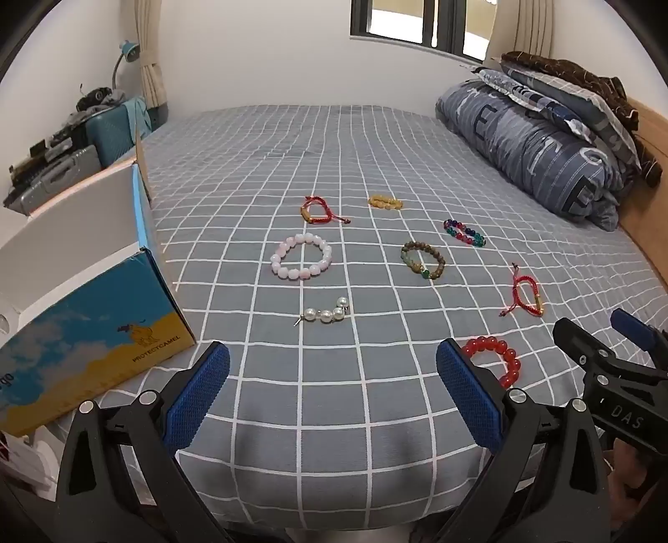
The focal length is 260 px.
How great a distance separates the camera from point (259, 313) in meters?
0.243

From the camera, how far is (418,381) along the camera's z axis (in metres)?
0.193

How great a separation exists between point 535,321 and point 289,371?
29.5 centimetres

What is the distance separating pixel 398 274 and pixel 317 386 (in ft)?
0.534

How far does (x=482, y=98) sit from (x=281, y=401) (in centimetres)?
115.0

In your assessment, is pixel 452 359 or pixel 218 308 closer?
pixel 452 359

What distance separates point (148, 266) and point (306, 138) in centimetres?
78.0

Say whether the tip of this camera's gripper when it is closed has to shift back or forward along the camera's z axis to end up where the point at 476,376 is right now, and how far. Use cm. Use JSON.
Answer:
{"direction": "back", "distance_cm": 5.3}

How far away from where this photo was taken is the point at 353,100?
102.8 centimetres

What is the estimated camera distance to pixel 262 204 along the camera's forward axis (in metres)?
0.406

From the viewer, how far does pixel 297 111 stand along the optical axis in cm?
96.9

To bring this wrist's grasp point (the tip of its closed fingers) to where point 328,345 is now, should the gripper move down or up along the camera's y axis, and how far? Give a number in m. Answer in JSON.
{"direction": "down", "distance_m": 0.027}

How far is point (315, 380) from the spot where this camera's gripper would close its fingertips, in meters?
0.080

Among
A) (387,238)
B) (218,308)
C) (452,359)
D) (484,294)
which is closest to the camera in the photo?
(452,359)

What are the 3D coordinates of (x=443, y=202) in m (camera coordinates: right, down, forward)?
(0.216, -0.141, 0.455)

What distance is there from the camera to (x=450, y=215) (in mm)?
415

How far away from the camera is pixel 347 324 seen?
0.785 ft

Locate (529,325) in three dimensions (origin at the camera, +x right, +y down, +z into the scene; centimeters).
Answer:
(23.9, 6.1, 24.1)

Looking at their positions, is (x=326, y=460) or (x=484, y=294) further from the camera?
(x=484, y=294)

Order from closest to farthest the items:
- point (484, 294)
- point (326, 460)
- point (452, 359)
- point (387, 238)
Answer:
point (452, 359) < point (326, 460) < point (484, 294) < point (387, 238)

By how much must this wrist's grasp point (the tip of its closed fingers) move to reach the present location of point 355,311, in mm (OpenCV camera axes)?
(24, 1, 120)

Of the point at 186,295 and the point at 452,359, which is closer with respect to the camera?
the point at 452,359

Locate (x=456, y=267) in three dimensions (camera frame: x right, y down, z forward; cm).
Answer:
(16.2, -1.0, 30.9)

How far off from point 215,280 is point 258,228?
11.1 cm

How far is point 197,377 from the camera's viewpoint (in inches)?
3.13

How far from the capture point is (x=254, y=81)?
936 millimetres
